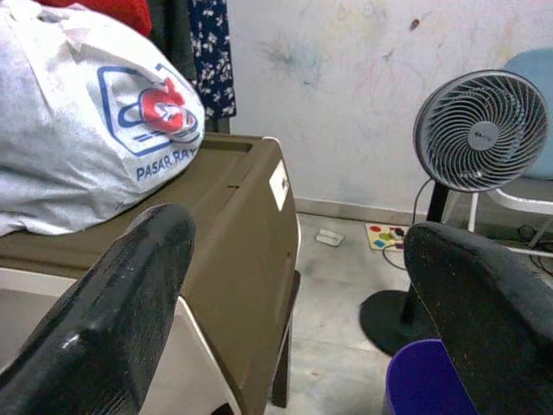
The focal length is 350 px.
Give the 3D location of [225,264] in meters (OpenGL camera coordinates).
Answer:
(-0.048, -0.053, -0.328)

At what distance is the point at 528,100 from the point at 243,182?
25.71 inches

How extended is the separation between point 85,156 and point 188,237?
27.2cm

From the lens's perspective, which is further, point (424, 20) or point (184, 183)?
point (424, 20)

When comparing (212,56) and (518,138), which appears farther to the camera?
(212,56)

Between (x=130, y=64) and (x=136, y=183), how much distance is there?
0.122 metres

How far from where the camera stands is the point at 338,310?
3.835ft

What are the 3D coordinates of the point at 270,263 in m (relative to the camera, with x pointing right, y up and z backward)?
(-0.009, -0.071, -0.449)

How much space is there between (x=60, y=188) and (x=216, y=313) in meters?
0.180

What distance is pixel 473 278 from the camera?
0.070 m

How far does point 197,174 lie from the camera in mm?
481

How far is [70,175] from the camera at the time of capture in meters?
0.316

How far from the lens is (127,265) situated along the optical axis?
6.7 cm

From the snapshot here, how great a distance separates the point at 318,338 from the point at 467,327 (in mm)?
1071

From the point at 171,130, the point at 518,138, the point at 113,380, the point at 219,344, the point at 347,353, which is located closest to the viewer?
the point at 113,380

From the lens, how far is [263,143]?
0.551 m

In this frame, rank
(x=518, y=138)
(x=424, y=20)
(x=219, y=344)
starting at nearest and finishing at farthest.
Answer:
(x=219, y=344), (x=518, y=138), (x=424, y=20)

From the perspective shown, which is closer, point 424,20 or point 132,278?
point 132,278

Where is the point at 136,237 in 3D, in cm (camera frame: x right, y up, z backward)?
(-3.0, -0.6, -7.6)

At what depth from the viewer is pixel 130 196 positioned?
36.3 cm

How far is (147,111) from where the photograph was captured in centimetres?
38.6

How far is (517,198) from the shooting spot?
1.096 metres

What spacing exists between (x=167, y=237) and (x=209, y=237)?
0.246 m
